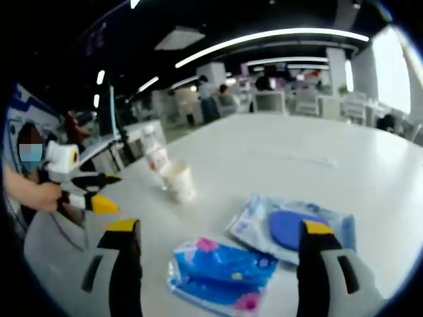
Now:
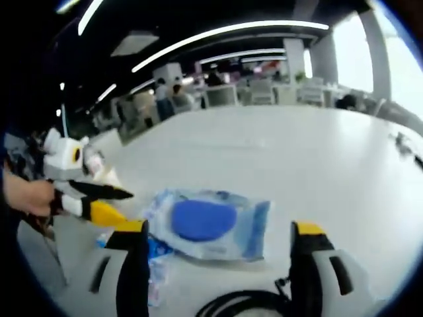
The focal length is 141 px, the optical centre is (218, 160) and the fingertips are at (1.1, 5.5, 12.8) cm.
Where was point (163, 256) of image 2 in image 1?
[267, 268]
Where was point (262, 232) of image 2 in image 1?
[352, 243]
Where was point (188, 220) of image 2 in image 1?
[287, 230]
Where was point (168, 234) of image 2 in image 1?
[270, 244]
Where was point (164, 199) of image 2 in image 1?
[256, 207]
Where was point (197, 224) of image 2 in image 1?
[296, 234]
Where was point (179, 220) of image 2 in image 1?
[278, 230]
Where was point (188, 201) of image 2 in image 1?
[282, 211]
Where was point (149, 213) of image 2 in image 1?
[242, 221]
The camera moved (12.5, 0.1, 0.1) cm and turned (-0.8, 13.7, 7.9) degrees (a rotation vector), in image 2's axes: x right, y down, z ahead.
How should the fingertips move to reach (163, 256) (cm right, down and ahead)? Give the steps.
In image 1: (267, 268)
Lens distortion: too large to triangulate
Estimated depth: about 15.1 cm
Right of the camera: about -7.6 cm
Down from the camera: about 13.3 cm
From the fingertips = (right, down, depth) - fingertips = (-7.6, 13.3, 15.1) - (1.1, 5.5, 12.8) = (-8.7, 7.8, 2.3) cm
Is that point where the fingertips would close? no
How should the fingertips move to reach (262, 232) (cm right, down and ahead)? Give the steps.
In image 1: (352, 243)
Lens distortion: too large to triangulate
Estimated depth: about 14.8 cm
Right of the camera: about 5.3 cm
Down from the camera: about 8.7 cm
From the fingertips = (right, down, depth) - fingertips = (5.3, 8.7, 14.8) - (1.1, 5.5, 12.8) = (4.2, 3.2, 2.0) cm
Is that point where the fingertips would close? no
